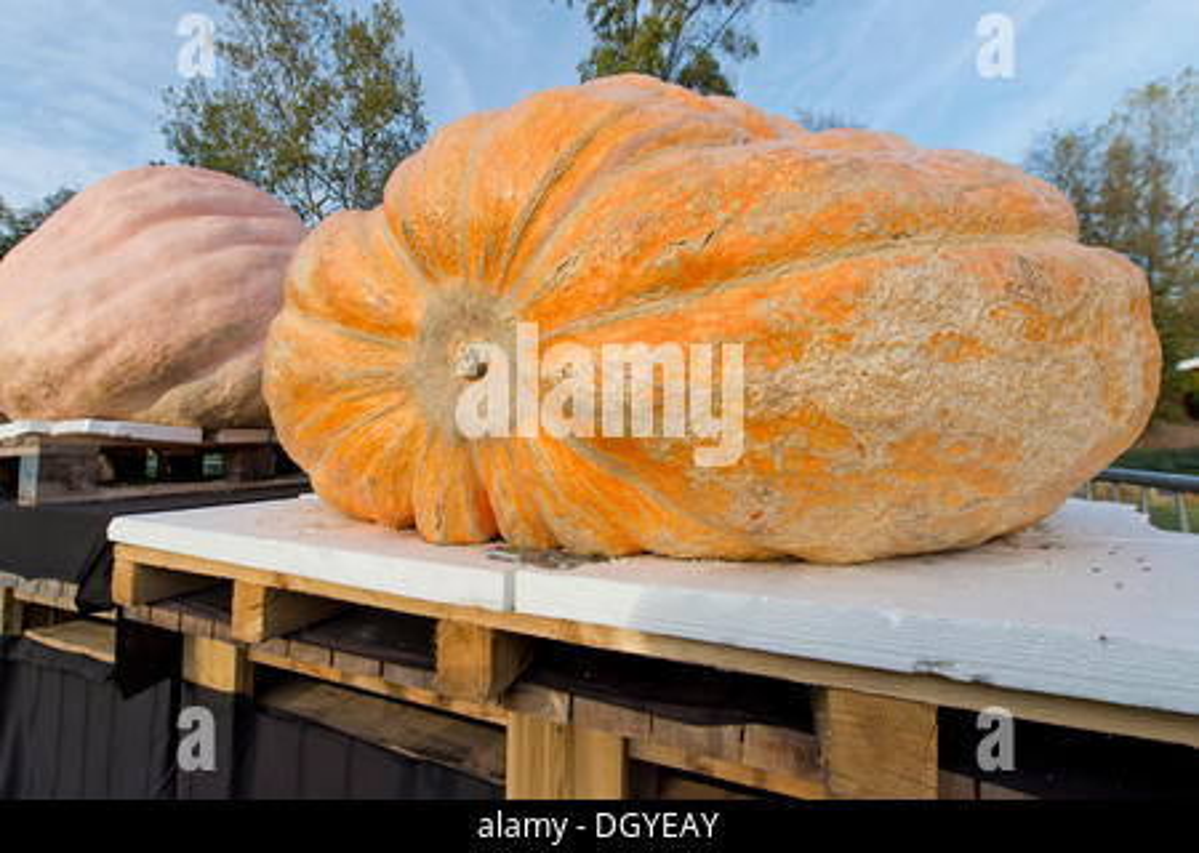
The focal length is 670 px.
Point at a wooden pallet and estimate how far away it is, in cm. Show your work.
Pixel: (536, 713)
Edges: (113, 593), (992, 793)
Size in pixels = sqrt((992 - 113)**2 + (793 - 593)**2) = 901 px
True size ~ 112.6 cm
Depth = focal length * true size / size in pixels = 670 * 112.6 / 901 = 83.7 cm
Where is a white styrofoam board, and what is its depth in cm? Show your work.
Pixel: (323, 547)
Edges: (115, 521), (510, 579)
Size in pixels = sqrt((510 - 115)**2 + (579 - 521)**2) = 399 px
True size ~ 54.7 cm
Depth = focal length * true size / size in pixels = 670 * 54.7 / 399 = 91.9 cm
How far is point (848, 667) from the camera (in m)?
0.689
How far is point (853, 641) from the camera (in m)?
0.674
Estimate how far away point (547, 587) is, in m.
0.775
